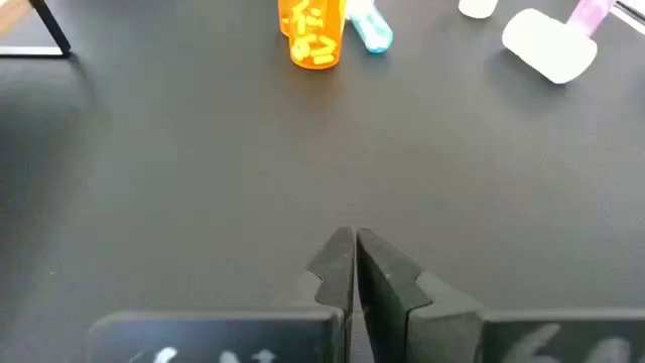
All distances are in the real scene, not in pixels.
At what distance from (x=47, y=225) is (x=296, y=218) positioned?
126mm

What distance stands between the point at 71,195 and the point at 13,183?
3.7 cm

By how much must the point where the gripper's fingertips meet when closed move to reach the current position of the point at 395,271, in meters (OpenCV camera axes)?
(0.006, 0.001, -0.037)

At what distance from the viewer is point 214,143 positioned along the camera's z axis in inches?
7.86

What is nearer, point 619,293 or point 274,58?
point 619,293

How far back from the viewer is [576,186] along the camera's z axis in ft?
0.657

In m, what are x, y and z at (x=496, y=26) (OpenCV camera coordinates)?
(0.164, -0.150, 0.310)

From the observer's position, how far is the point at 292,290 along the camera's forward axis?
0.065 metres

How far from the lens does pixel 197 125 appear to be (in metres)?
0.208

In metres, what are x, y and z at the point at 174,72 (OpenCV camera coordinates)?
(-0.111, -0.082, 0.239)

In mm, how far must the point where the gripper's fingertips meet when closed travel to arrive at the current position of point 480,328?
74

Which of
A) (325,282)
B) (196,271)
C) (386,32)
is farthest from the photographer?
(386,32)

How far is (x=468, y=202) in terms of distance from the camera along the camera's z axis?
7.43 inches

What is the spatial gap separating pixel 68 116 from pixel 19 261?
0.314ft

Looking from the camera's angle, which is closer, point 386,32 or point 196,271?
point 196,271

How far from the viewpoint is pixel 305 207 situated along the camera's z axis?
0.584 feet

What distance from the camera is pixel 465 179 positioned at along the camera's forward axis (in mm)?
198

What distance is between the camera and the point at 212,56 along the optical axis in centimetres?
25.2

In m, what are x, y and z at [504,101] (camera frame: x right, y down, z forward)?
(0.134, -0.062, 0.243)

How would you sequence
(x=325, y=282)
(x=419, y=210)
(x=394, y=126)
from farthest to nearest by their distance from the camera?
1. (x=394, y=126)
2. (x=419, y=210)
3. (x=325, y=282)

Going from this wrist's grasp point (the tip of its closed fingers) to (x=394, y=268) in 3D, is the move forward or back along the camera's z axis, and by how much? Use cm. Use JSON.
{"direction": "back", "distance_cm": 3.5}

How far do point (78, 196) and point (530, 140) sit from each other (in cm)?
28.0

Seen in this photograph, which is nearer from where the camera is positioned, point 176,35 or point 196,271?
point 196,271

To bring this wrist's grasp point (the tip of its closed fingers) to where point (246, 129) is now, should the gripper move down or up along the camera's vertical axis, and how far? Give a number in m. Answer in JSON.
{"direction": "up", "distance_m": 0.053}

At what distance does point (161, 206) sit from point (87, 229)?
0.037 metres

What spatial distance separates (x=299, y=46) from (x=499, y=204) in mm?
173

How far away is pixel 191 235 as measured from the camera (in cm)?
16.5
